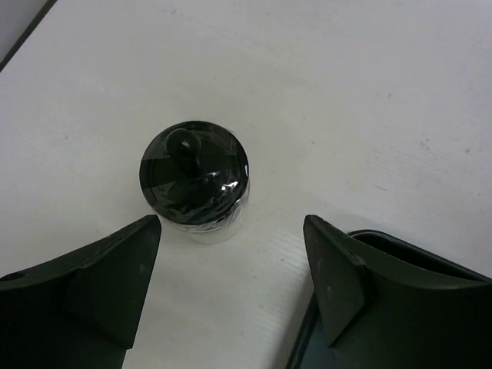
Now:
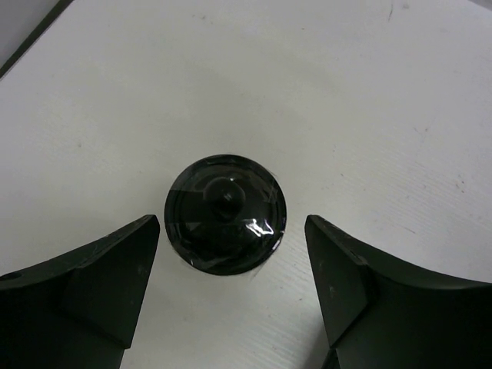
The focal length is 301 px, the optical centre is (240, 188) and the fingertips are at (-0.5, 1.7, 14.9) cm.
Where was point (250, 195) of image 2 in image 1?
[213, 153]
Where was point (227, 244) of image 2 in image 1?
[199, 197]
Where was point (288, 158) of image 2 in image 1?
[261, 133]
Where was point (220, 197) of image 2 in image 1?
[178, 145]
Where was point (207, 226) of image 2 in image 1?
[180, 184]
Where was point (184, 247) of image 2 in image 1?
[163, 206]
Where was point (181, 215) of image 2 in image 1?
[155, 180]
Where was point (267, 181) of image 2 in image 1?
[227, 138]
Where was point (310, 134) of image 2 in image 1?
[280, 108]
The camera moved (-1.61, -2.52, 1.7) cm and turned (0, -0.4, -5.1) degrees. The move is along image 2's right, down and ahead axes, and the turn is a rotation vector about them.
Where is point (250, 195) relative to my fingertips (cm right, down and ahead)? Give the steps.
Match in image 1: (213, 153)
Lens distortion: small
With the camera's turn undone = (213, 153) rotated by (0, 0.4, 5.1) degrees = (218, 151)
Disparity in y = 151 − 195 = -44 px
Pixels from centre = 151 − 188 = -37 px
Depth = (focal length × move down − pixels from centre × move ahead) / disparity = (301 × (-2.52) − (-37) × 1.7) / (-44) = (-758.52 − (-62.9)) / (-44) = -695.62 / (-44) = 15.8 cm
Right of the camera = (x − centre x) × depth / focal length = (250 − 240) × 15.8 / 301 = 0.5 cm
Down from the camera = (y − centre y) × depth / focal length = (195 − 188) × 15.8 / 301 = 0.4 cm
From the fingertips = (right, down, depth) − fingertips = (0.5, 0.4, 15.8) − (-0.5, 1.7, 14.9) = (1.0, -1.3, 0.9) cm
Would the fingertips close on that exact spot? no
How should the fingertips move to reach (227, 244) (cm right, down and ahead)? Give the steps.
Match in image 1: (199, 197)
Lens distortion: small
With the camera's turn undone = (199, 197) rotated by (0, 0.4, 5.1) degrees = (200, 193)
Disparity in y = 193 − 244 = -51 px
Pixels from centre = 193 − 188 = 5 px
Depth = (focal length × move down − pixels from centre × move ahead) / disparity = (301 × (-2.52) − 5 × 1.7) / (-51) = (-758.52 − 8.5) / (-51) = -767.02 / (-51) = 15.0 cm
Right of the camera = (x − centre x) × depth / focal length = (227 − 240) × 15.0 / 301 = -0.6 cm
Down from the camera = (y − centre y) × depth / focal length = (244 − 188) × 15.0 / 301 = 2.8 cm
From the fingertips = (right, down, depth) − fingertips = (-0.6, 2.8, 15.0) − (-0.5, 1.7, 14.9) = (-0.1, 1.1, 0.1) cm
Would the fingertips close on that exact spot? yes
